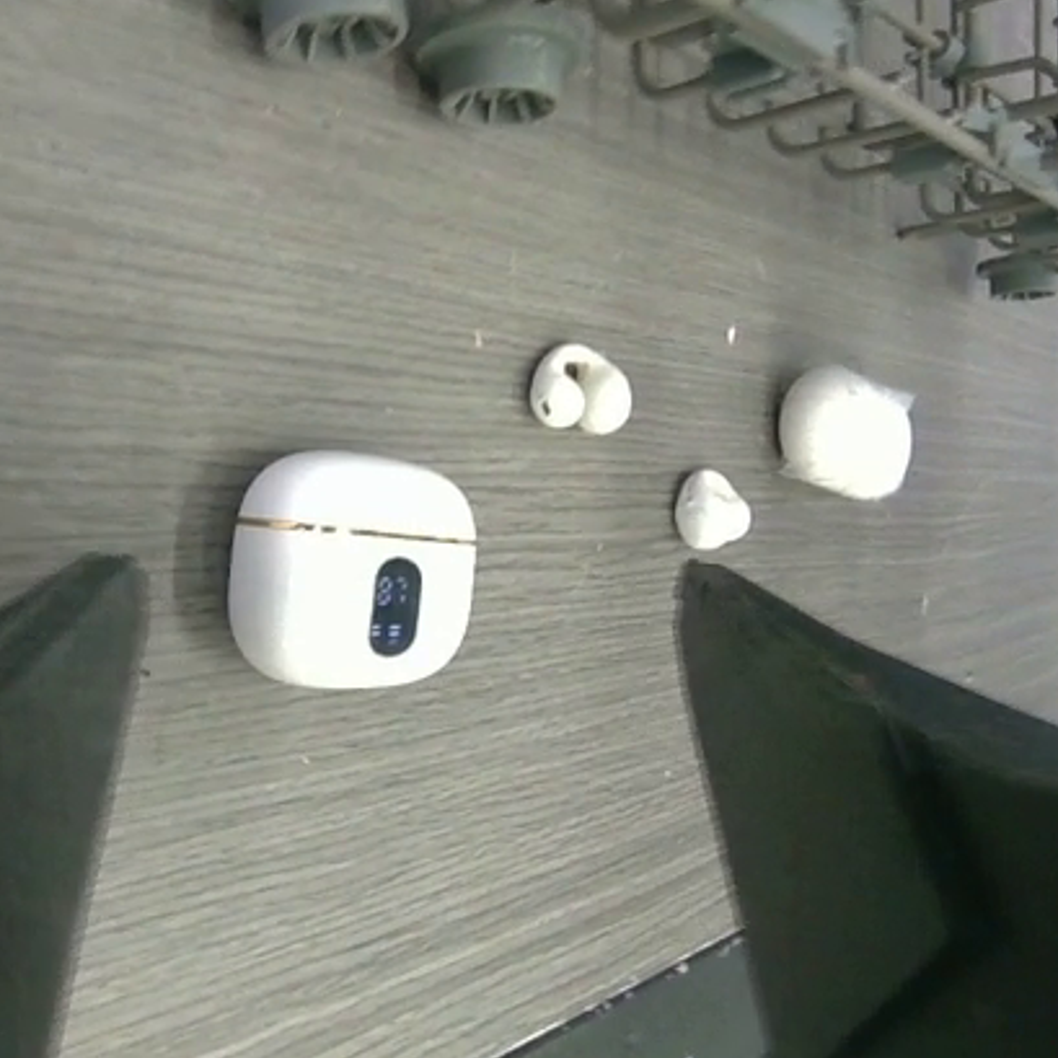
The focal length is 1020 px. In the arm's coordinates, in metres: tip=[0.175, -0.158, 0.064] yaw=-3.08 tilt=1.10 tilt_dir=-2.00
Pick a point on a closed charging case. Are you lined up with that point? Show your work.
Closed charging case: at (353, 570)
Where the gripper would land, going straight down: (257, 575)
Gap right in the image: about 0.016 m
Gap up in the image: about 0.001 m
Image right, in the arm's axes = (cos(yaw), sin(yaw)) = (cos(-3.08), sin(-3.08)) = (-0.998, -0.062)
Image up, in the arm's axes = (-sin(yaw), cos(yaw)) = (0.062, -0.998)
Move = gap right * image right + gap up * image up = 0.016 * (-0.998, -0.062) + 0.001 * (0.062, -0.998) = (-0.016, -0.002) m
Target = tip + move = (0.175, -0.158) + (-0.016, -0.002) = (0.159, -0.160) m
Length of the move = sqrt((-0.016)^2 + (-0.002)^2) = 0.016 m
Lined up (within 0.02 m)? 0.016 < 0.02, so yes
